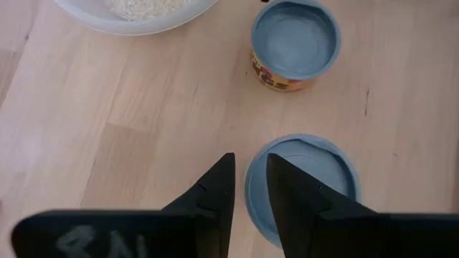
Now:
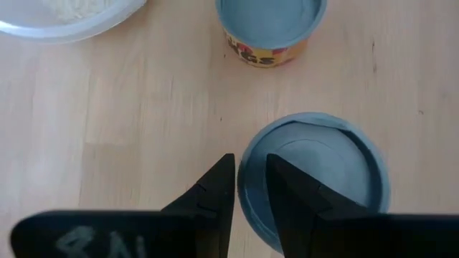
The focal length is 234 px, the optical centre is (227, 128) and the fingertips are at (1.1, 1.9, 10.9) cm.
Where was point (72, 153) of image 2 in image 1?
[93, 130]
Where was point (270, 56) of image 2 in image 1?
[285, 83]
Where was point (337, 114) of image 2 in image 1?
[331, 140]
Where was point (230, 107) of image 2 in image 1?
[242, 118]
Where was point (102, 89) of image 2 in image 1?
[133, 80]
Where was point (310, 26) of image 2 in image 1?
[323, 67]
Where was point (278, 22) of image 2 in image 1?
[297, 58]
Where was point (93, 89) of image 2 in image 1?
[124, 79]
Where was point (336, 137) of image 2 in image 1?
[327, 158]
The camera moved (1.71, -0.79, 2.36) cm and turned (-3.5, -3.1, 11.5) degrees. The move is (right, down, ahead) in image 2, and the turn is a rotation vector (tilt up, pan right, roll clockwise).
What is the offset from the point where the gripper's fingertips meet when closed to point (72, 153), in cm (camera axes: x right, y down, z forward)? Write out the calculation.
Same point in image 1: (93, 130)
Lens distortion: small
With the camera's turn undone = (93, 130) rotated by (3.5, 3.1, -11.5) degrees = (111, 141)
Disparity in x = 111 - 72 = 39 px
Pixels from centre = 111 - 227 = -116 px
Depth = (focal length * move right - pixels from centre * move ahead) / disparity = (234 * 1.71 - (-116) * 2.36) / 39 = (400.14 - (-273.76)) / 39 = 673.9 / 39 = 17.3 cm
Right of the camera = (x - centre x) * depth / focal length = (72 - 227) * 17.3 / 234 = -11.5 cm
Down from the camera = (y - centre y) * depth / focal length = (153 - 128) * 17.3 / 234 = 1.8 cm
From the fingertips = (right, down, depth) - fingertips = (-11.5, 1.8, 17.3) - (1.1, 1.9, 10.9) = (-12.6, -0.1, 6.4) cm
Would closing now pinch that exact spot? no
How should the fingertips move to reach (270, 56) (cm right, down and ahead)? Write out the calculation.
Same point in image 1: (285, 83)
Lens distortion: small
With the camera's turn undone = (285, 83) rotated by (3.5, 3.1, -11.5) degrees = (288, 55)
Disparity in x = 288 - 270 = 18 px
Pixels from centre = 288 - 227 = 61 px
Depth = (focal length * move right - pixels from centre * move ahead) / disparity = (234 * 1.71 - 61 * 2.36) / 18 = (400.14 - 143.96) / 18 = 256.18 / 18 = 14.2 cm
Right of the camera = (x - centre x) * depth / focal length = (270 - 227) * 14.2 / 234 = 2.6 cm
Down from the camera = (y - centre y) * depth / focal length = (56 - 128) * 14.2 / 234 = -4.4 cm
From the fingertips = (right, down, depth) - fingertips = (2.6, -4.4, 14.2) - (1.1, 1.9, 10.9) = (1.5, -6.3, 3.3) cm
Would closing now pinch that exact spot? no
